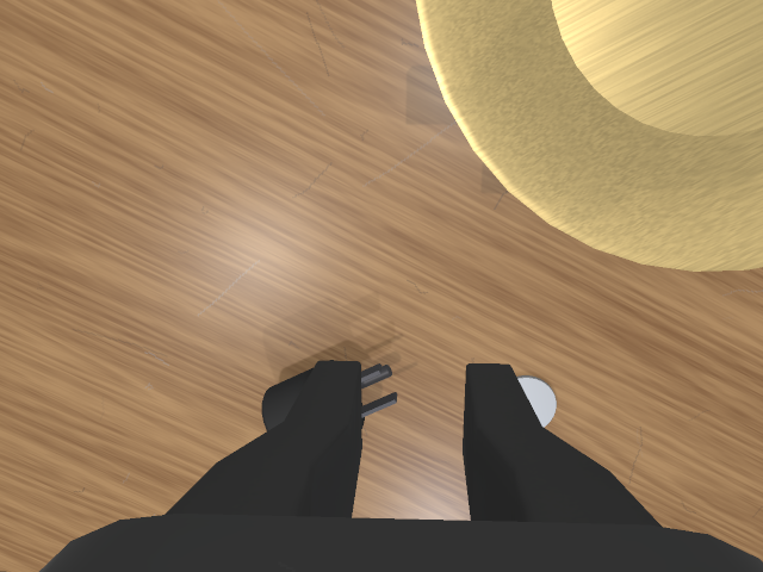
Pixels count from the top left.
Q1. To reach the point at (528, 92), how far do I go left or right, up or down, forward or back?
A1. right by 36 millimeters, then up by 58 millimeters, then forward by 106 millimeters

